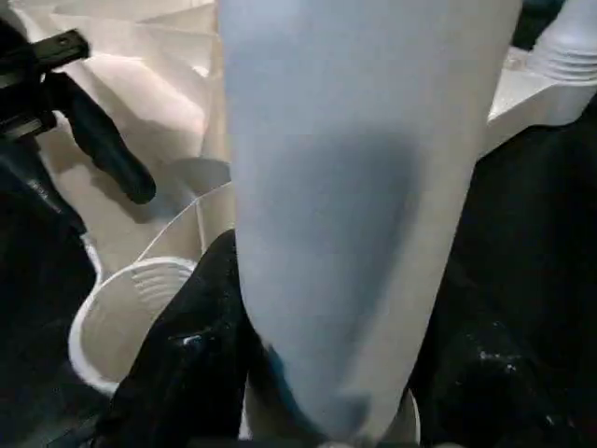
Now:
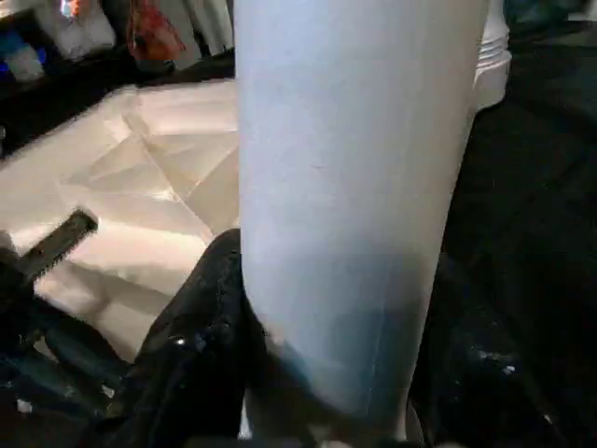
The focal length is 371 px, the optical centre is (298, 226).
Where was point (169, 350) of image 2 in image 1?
on the gripper
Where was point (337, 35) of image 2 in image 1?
out of view
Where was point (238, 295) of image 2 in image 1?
on the gripper
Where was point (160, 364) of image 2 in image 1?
on the gripper
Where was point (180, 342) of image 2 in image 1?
on the gripper
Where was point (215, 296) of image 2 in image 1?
on the gripper
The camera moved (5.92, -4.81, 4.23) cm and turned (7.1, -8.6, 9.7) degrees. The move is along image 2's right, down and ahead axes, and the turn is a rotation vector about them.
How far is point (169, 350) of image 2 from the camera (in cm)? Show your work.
Match in image 1: it moves with the camera, so can't triangulate
Depth ≈ 6.2 cm
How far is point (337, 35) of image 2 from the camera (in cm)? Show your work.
Match in image 1: out of view, so can't triangulate
Depth ≈ 5.0 cm
